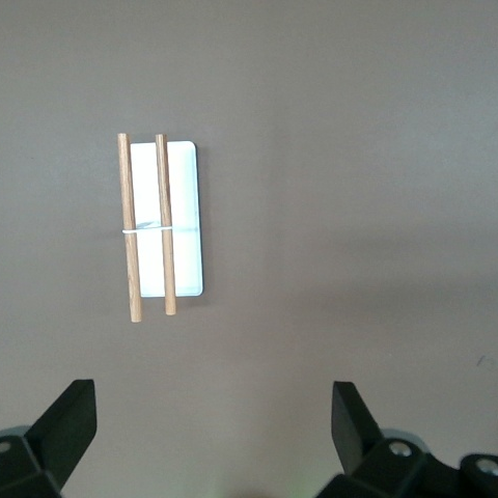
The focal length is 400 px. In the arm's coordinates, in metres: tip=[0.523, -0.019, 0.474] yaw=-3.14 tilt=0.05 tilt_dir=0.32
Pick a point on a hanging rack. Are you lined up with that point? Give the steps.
Hanging rack: pixel (164, 222)
Where the gripper would land: (246, 261)
Gap right in the picture ≈ -0.105 m
Gap up in the picture ≈ 0.067 m
Picture right, in the arm's axes = (cos(yaw), sin(yaw)) = (cos(-3.14), sin(-3.14)) = (-1.000, -0.002)
Picture up, in the arm's axes = (-sin(yaw), cos(yaw)) = (0.002, -1.000)
Move = gap right * picture right + gap up * picture up = -0.105 * (-1.000, -0.002) + 0.067 * (0.002, -1.000) = (0.105, -0.067) m
New position = tip + move = (0.523, -0.019) + (0.105, -0.067) = (0.628, -0.086) m
Distance to move = sqrt(0.105^2 + (-0.067)^2) = 0.125 m
Lined up (within 0.02 m)? 0.125 >= 0.02, so no
